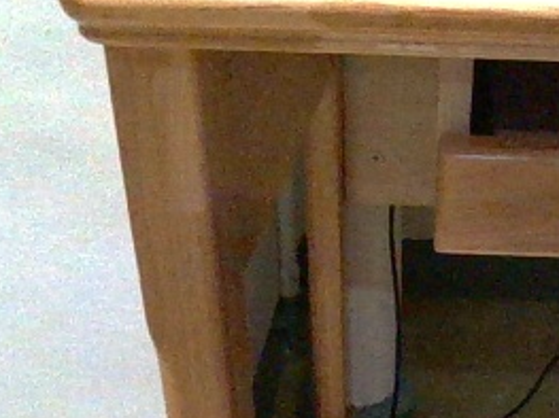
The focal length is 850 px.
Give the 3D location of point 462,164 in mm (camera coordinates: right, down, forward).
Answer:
(72, -18, 333)

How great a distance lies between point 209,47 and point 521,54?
0.374 ft

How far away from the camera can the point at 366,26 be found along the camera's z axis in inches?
12.22

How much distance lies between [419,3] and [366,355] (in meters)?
0.75

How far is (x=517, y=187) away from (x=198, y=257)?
5.57 inches

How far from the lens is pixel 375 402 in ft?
3.42

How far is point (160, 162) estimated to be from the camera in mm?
364

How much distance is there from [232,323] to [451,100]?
152 millimetres

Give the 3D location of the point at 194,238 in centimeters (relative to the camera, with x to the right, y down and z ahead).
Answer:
(-3.6, 1.3, 37.8)

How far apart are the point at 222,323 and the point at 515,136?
15.8 cm

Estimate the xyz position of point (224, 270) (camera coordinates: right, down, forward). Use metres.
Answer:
(-0.024, 0.028, 0.395)

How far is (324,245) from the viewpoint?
89.3cm

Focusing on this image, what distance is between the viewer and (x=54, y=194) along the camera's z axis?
711 millimetres

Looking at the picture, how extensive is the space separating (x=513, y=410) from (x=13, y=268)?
0.72 metres

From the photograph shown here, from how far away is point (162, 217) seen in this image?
37.6 cm

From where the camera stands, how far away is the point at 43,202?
0.71 metres

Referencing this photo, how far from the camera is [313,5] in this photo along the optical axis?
0.31m

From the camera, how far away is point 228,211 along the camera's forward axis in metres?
0.40
